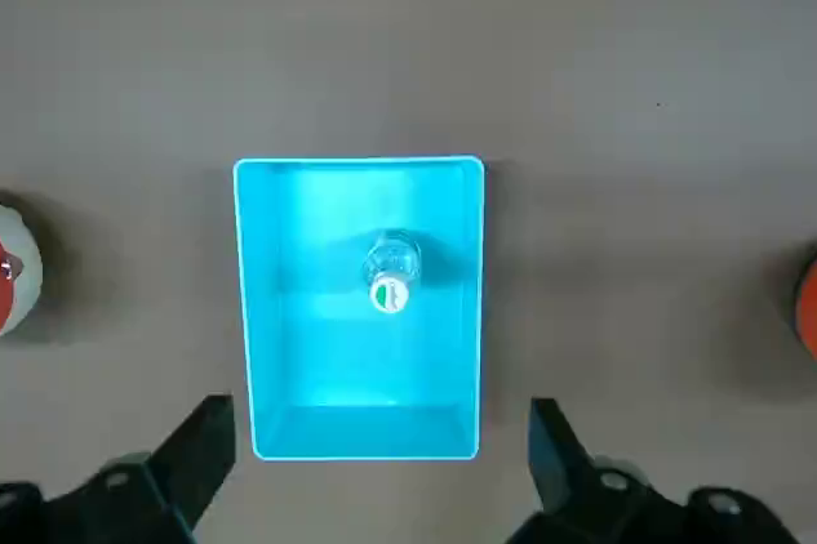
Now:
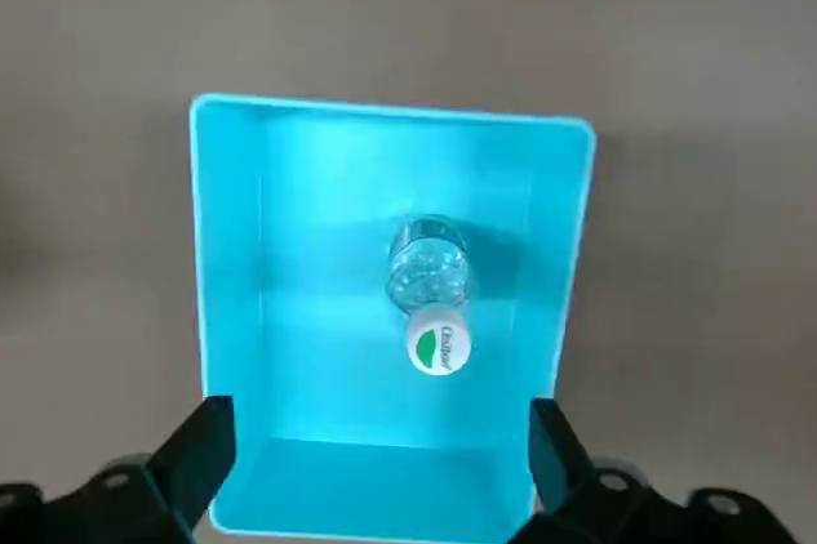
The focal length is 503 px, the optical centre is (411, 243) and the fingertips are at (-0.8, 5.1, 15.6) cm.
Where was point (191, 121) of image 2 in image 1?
[234, 178]
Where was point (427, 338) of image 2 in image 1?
[381, 289]
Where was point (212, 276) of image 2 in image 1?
[250, 285]
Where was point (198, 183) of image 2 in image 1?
[239, 220]
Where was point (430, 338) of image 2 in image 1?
[383, 289]
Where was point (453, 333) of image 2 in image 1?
[397, 285]
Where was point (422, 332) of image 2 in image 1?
[378, 286]
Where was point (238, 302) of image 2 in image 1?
[266, 299]
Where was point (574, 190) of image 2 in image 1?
[472, 202]
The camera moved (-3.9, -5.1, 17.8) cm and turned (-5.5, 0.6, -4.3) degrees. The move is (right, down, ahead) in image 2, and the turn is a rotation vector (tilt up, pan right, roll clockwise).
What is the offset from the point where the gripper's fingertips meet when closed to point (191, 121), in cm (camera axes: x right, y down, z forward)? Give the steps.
Match in image 1: (234, 178)
Lens distortion: small
With the camera's turn undone = (234, 178) rotated by (5.5, -0.6, 4.3) degrees = (232, 114)
Shift in x = 232 - 191 = 41 px
Pixels from centre = 232 - 411 = -179 px
Depth = (focal length * move right - pixels from centre * move ahead) / shift = (503 * (-3.9) - (-179) * 17.8) / 41 = (-1961.7 - (-3186.2)) / 41 = 1224.5 / 41 = 29.9 cm
Right of the camera = (x - centre x) * depth / focal length = (191 - 411) * 29.9 / 503 = -13.1 cm
Down from the camera = (y - centre y) * depth / focal length = (121 - 243) * 29.9 / 503 = -7.3 cm
Offset = (right, down, depth) - fingertips = (-13.1, -7.3, 29.9) - (-0.8, 5.1, 15.6) = (-12.3, -12.4, 14.3) cm
Is that point where the fingertips would close? no
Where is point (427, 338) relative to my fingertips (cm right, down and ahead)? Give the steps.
Match in image 1: (381, 289)
Lens distortion: small
With the camera's turn undone = (381, 289) rotated by (5.5, -0.6, 4.3) degrees = (374, 238)
Shift in y = 238 - 338 = -100 px
Pixels from centre = 238 - 243 = -5 px
Depth = (focal length * move down - pixels from centre * move ahead) / shift = (503 * (-5.1) - (-5) * 17.8) / (-100) = (-2565.3 - (-89)) / (-100) = -2476.3 / (-100) = 24.8 cm
Right of the camera = (x - centre x) * depth / focal length = (427 - 411) * 24.8 / 503 = 0.8 cm
Down from the camera = (y - centre y) * depth / focal length = (338 - 243) * 24.8 / 503 = 4.7 cm
Offset = (right, down, depth) - fingertips = (0.8, 4.7, 24.8) - (-0.8, 5.1, 15.6) = (1.6, -0.4, 9.2) cm
Is that point where the fingertips would close? no
